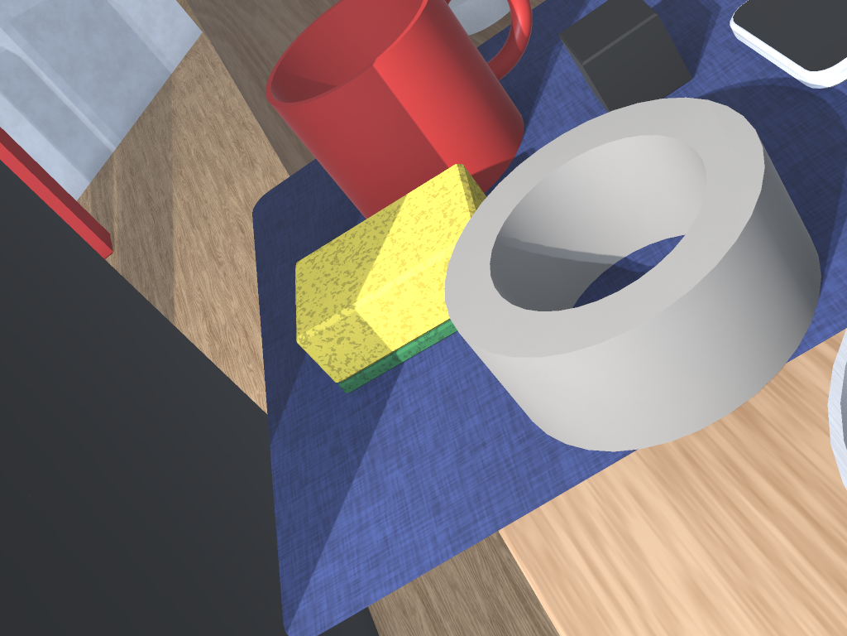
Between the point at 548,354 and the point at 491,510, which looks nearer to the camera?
the point at 548,354

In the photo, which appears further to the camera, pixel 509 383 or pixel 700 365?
pixel 509 383

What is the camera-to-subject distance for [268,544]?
131.6 centimetres

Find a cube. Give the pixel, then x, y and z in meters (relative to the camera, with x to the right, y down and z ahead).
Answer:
(625, 54), at (0.082, -0.106, 0.449)

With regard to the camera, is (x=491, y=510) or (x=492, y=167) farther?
(x=492, y=167)

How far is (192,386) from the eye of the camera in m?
1.50

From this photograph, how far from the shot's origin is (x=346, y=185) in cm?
50.1

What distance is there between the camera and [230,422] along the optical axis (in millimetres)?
1535

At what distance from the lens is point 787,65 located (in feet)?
1.38

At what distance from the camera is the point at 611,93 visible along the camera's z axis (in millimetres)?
458

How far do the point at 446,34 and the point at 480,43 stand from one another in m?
0.13

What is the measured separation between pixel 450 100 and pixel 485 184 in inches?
1.66

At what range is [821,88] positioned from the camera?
0.41 meters

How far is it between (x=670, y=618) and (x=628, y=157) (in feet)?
0.52

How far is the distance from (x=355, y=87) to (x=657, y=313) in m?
0.20

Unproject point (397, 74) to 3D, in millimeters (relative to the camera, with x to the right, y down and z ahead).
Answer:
(-11, -100, 455)

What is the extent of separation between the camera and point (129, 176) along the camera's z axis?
10.365 ft

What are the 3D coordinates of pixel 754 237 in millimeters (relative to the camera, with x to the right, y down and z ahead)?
(94, -23, 315)
